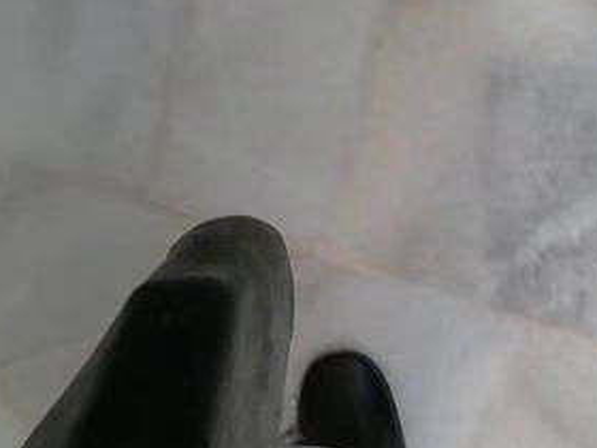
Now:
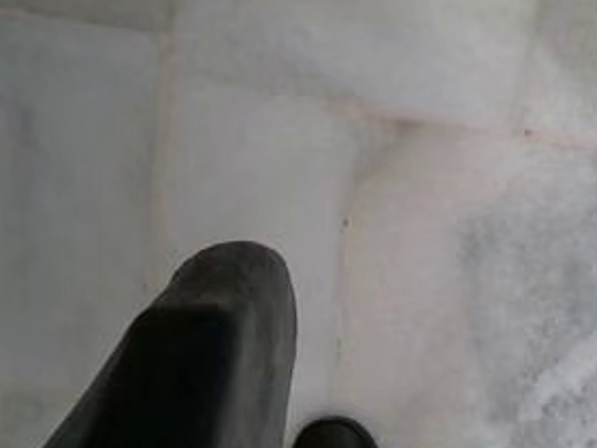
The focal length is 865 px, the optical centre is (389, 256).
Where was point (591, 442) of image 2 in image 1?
[582, 293]
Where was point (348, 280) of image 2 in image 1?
[369, 100]
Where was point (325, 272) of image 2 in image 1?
[348, 89]
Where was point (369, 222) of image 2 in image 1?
[399, 48]
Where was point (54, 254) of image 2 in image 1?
[87, 32]
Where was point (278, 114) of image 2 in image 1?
out of view
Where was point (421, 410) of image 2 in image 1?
[420, 236]
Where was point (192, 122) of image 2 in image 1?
out of view
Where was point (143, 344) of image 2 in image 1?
on the gripper
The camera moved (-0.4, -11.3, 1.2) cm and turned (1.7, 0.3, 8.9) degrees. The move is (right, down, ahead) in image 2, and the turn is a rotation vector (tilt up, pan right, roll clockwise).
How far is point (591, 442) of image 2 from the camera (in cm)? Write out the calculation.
In image 1: (582, 293)
Lens distortion: small
Without the rotation = (582, 293) rotated by (-1.7, -0.3, -8.9) degrees = (583, 289)
Disparity in y = 289 - 442 = -153 px
Pixels from centre = 289 - 256 = 33 px
Depth = (focal length * move down - pixels from centre * move ahead) / disparity = (865 * (-11.3) - 33 * 1.2) / (-153) = (-9774.5 - 39.6) / (-153) = -9814.1 / (-153) = 64.1 cm
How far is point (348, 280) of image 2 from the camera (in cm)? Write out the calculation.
In image 1: (369, 100)
Lens distortion: small
Without the rotation = (369, 100) rotated by (-1.7, -0.3, -8.9) degrees = (343, 132)
Disparity in y = 132 - 280 = -148 px
Pixels from centre = 132 - 256 = -124 px
Depth = (focal length * move down - pixels from centre * move ahead) / disparity = (865 * (-11.3) - (-124) * 1.2) / (-148) = (-9774.5 - (-148.8)) / (-148) = -9625.7 / (-148) = 65.0 cm
